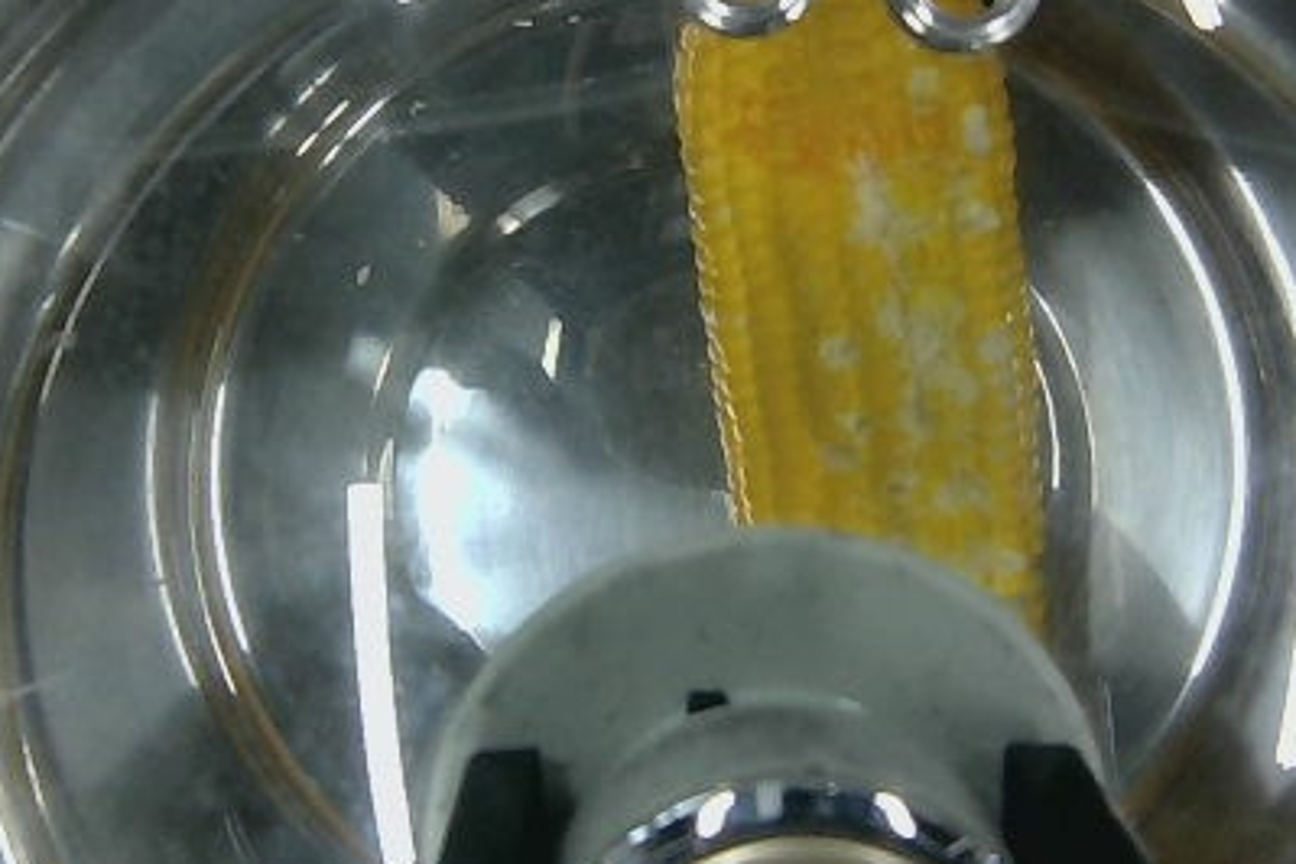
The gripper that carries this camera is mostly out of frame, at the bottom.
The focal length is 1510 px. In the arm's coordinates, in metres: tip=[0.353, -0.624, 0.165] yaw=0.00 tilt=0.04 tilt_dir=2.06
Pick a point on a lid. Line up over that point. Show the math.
Lid: pixel (238, 342)
Going straight down, the gripper lands at: (770, 829)
Gap right in the image ≈ -0.087 m
Gap up in the image ≈ 0.041 m
Image right, in the arm's axes = (cos(yaw), sin(yaw)) = (cos(0.00), sin(0.00)) = (1.000, 0.000)
Image up, in the arm's axes = (-sin(yaw), cos(yaw)) = (0.000, 1.000)
Move = gap right × image right + gap up × image up = -0.087 × (1.000, 0.000) + 0.041 × (0.000, 1.000) = (-0.087, 0.041) m
Target = tip + move = (0.353, -0.624) + (-0.087, 0.041) = (0.266, -0.583) m
Distance to move = √((-0.087)² + 0.041²) = 0.096 m
Lined up already (within 0.02 m)? 0.096 ≥ 0.02, so no
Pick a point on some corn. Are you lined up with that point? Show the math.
Corn: pixel (842, 147)
Going straight down, the gripper lands at: (770, 829)
Gap right in the image ≈ 0.016 m
Gap up in the image ≈ 0.073 m
Image right, in the arm's axes = (cos(yaw), sin(yaw)) = (cos(0.00), sin(0.00)) = (1.000, 0.000)
Image up, in the arm's axes = (-sin(yaw), cos(yaw)) = (0.000, 1.000)
Move = gap right × image right + gap up × image up = 0.016 × (1.000, 0.000) + 0.073 × (0.000, 1.000) = (0.016, 0.073) m
Target = tip + move = (0.353, -0.624) + (0.016, 0.073) = (0.369, -0.551) m
Distance to move = √(0.016² + 0.073²) = 0.075 m
Lined up (within 0.02 m)? 0.075 ≥ 0.02, so no
